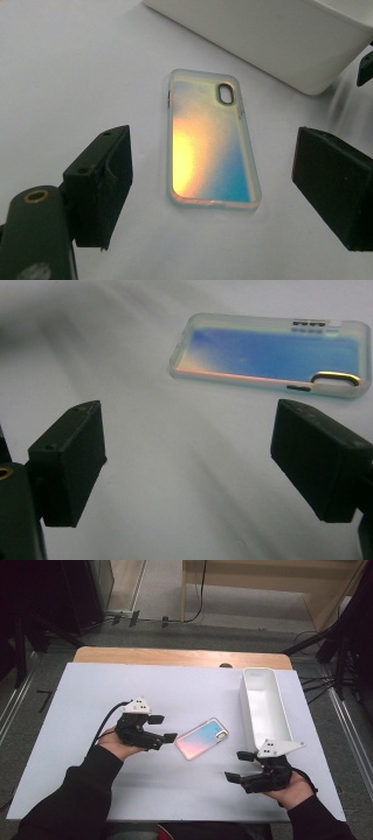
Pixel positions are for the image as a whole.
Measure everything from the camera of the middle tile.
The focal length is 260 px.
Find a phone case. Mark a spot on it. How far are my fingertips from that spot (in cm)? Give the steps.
Where the fingertips would meet: at (190, 437), depth ≈ 11.2 cm
Phone case: at (274, 352), depth ≈ 21.4 cm
Ahead = object depth - fingertip depth = 21.4 - 11.2 = 10.2 cm
Right of the fingertips ≈ 7.8 cm
Down from the fingertips ≈ -6.5 cm
Distance = √(ahead² + right² + down²) = √(10.2² + 7.8² + (-6.5)²) = 14.4 cm
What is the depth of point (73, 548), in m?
0.16
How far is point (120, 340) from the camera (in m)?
0.27
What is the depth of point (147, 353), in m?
0.25
